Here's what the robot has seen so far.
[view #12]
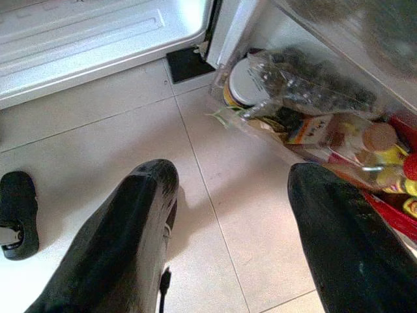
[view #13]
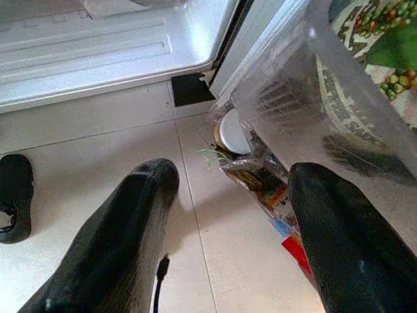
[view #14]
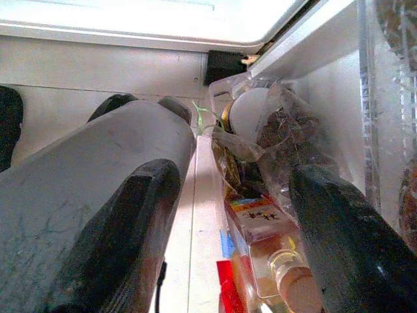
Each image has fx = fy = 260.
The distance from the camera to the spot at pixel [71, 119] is 0.529 meters.
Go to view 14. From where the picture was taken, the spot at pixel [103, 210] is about 0.068 meters away.
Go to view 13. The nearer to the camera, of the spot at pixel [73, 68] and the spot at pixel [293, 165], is the spot at pixel [293, 165].
